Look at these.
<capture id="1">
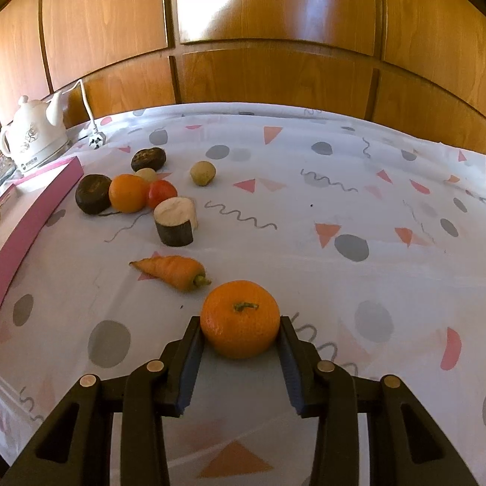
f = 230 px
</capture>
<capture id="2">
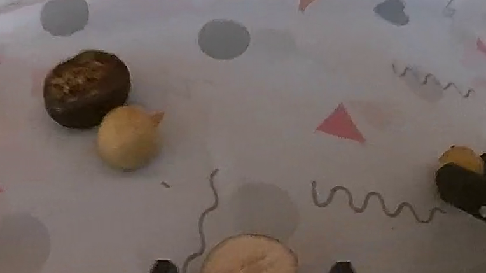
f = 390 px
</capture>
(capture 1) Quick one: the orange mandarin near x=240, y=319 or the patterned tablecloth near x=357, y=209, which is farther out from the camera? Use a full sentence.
Of the patterned tablecloth near x=357, y=209 and the orange mandarin near x=240, y=319, the one with the larger depth is the patterned tablecloth.
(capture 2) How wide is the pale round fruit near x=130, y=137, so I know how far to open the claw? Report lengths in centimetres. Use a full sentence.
The real width of the pale round fruit near x=130, y=137 is roughly 2.7 centimeters.
